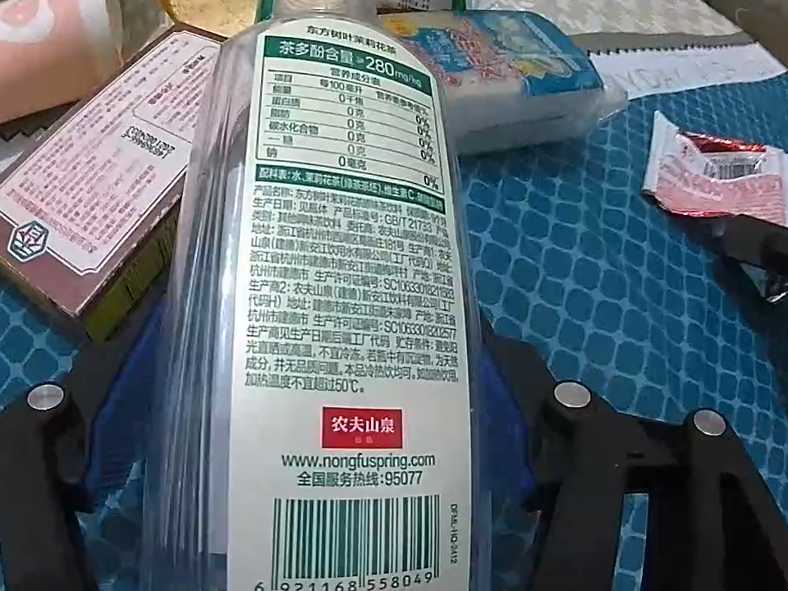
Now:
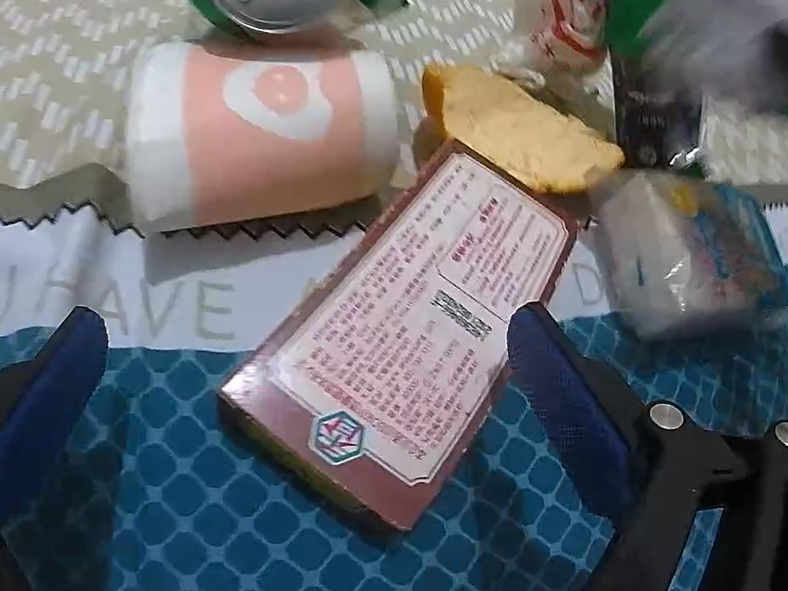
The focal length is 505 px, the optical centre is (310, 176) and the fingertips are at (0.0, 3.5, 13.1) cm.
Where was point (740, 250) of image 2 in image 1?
[497, 50]
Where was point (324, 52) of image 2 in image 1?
out of view
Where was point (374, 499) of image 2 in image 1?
[51, 288]
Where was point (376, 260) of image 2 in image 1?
[83, 114]
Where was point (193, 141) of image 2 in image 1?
out of view
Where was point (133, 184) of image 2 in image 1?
out of view
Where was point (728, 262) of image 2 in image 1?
[470, 59]
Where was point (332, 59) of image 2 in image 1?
out of view
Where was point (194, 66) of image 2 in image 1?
out of view
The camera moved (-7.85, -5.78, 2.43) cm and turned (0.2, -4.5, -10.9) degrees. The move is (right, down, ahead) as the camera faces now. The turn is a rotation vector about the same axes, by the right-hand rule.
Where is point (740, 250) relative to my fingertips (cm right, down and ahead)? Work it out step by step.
Match in image 1: (497, 50)
Lens distortion: too large to triangulate
Depth by eye ≈ 14.7 cm
Right of the camera ≈ 17.4 cm
Down from the camera ≈ 3.0 cm
From the fingertips = (right, down, depth) − fingertips = (17.4, 3.0, 14.7) − (0.0, 3.5, 13.1) = (17.4, -0.5, 1.6) cm
Is that point where the fingertips would close? no
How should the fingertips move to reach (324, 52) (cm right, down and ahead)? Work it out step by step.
Match in image 1: out of view, so can't triangulate
Depth by eye ≈ 16.6 cm
Right of the camera = (x − centre x) × depth ÷ focal length = (324 − 310) × 16.6 ÷ 505 = 0.5 cm
Down from the camera = (y − centre y) × depth ÷ focal length = (52 − 176) × 16.6 ÷ 505 = -4.1 cm
From the fingertips = (right, down, depth) − fingertips = (0.5, -4.1, 16.6) − (0.0, 3.5, 13.1) = (0.5, -7.6, 3.5) cm
Is that point where the fingertips would close? no
